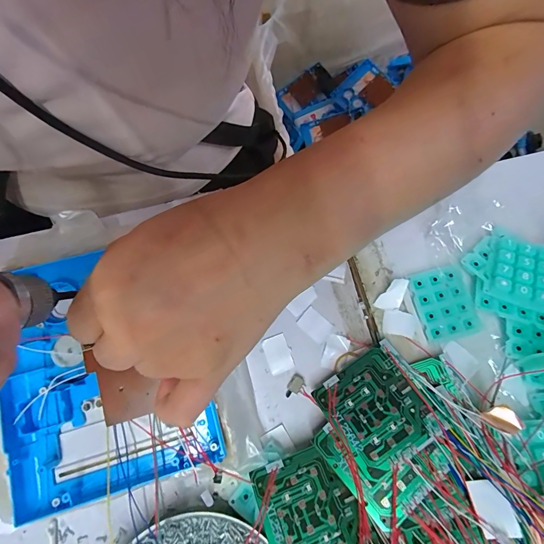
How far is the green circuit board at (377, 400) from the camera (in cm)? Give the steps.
Opposite edges: (346, 365), (408, 447)
True span ≈ 7.5 cm
Apparent span = √((408 - 346)² + (447 - 365)²) = 103 px
Focal length ≈ 330 px
Depth = focal length × true span / apparent span = 330 × 7.5 / 103 = 24.0 cm
